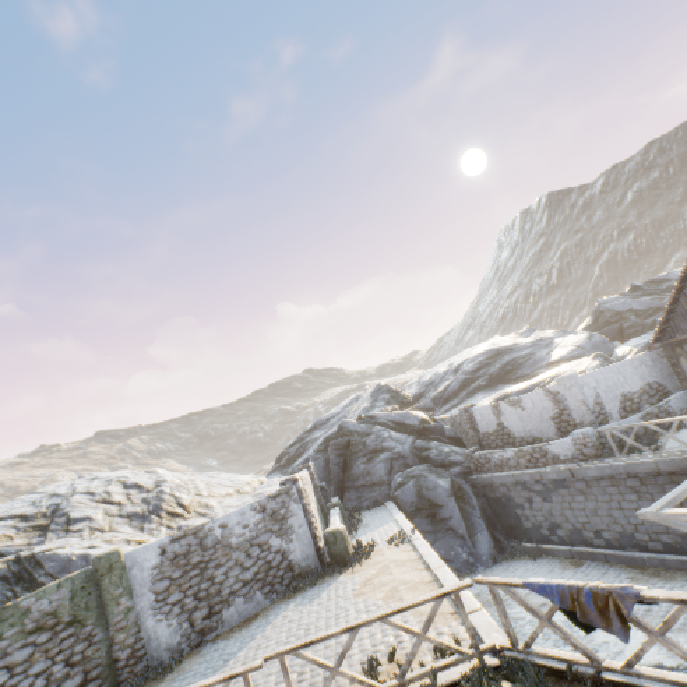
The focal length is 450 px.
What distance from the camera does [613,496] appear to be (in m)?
15.9

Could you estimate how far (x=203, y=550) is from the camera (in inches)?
508

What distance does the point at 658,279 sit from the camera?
1433 inches

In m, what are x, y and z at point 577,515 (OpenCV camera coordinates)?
(8.80, 6.56, 17.15)

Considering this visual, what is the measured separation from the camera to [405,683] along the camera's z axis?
22.5 ft

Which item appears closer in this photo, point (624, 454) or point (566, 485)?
point (624, 454)

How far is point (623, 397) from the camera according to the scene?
18252 millimetres

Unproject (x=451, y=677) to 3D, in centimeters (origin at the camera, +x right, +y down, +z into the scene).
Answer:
(164, 512, 687)

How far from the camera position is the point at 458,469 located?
22167 mm

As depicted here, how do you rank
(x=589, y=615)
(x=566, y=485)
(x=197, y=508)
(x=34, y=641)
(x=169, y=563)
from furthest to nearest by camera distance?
(x=197, y=508) > (x=566, y=485) > (x=169, y=563) > (x=34, y=641) > (x=589, y=615)

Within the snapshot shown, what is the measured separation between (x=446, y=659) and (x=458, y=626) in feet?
5.07

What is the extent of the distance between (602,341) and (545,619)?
3027 cm

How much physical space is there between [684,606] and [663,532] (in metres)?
11.8

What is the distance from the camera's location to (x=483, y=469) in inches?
844

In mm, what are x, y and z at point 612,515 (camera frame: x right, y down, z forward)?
(9383, 6083, 15949)

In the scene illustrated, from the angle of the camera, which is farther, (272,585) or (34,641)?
(272,585)

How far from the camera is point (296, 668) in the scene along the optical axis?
8.94 m

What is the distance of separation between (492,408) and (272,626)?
45.8 ft

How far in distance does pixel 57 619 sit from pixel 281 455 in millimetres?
25606

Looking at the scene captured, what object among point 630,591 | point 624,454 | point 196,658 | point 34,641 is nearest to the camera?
point 630,591

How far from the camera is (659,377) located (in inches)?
749

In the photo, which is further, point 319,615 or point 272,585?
point 272,585

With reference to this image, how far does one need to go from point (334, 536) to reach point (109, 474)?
1664cm
